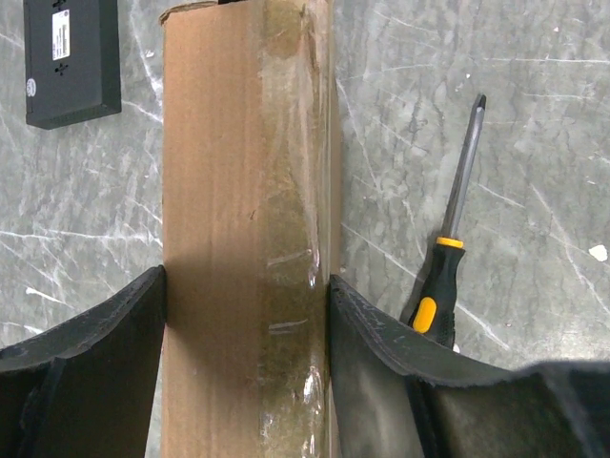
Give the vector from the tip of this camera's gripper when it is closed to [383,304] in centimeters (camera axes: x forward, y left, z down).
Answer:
(16.0, -7.7, 3.7)

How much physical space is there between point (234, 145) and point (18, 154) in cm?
40.5

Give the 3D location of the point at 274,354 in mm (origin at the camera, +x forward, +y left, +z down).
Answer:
(132, 10, 40)

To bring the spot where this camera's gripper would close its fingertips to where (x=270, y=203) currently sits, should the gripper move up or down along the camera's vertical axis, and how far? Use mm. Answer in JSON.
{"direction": "up", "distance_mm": 27}

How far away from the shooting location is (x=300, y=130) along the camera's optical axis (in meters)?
0.14

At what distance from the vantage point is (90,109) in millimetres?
364

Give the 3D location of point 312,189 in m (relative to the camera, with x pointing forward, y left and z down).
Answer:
(0.138, -0.002, -0.013)

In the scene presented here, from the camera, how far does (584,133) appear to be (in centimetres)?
27.6

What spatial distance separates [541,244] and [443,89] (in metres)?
0.12

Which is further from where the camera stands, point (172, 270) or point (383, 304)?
point (383, 304)

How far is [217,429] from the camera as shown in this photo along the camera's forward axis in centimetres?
13.5

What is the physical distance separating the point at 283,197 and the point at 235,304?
39mm

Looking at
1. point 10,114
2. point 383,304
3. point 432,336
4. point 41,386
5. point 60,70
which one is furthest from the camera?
point 10,114

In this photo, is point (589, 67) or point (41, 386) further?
point (589, 67)

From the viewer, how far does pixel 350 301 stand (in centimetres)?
11.5

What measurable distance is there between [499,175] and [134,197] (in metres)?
0.30

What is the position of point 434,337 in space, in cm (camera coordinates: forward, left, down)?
(27.4, -8.3, 7.0)

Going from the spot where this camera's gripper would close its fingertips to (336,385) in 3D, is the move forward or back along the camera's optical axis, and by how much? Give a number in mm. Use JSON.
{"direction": "back", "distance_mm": 26}

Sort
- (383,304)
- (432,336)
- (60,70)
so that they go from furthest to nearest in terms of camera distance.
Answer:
(60,70), (383,304), (432,336)

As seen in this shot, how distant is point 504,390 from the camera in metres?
0.04

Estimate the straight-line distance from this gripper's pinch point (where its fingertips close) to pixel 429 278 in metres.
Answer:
0.17

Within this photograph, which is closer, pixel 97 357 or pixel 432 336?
pixel 97 357

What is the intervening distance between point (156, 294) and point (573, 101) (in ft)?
0.93

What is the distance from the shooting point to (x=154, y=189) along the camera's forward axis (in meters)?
0.37

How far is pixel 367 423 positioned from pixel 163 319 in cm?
7.2

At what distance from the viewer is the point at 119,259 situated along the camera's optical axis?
0.38m

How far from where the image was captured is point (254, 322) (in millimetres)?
134
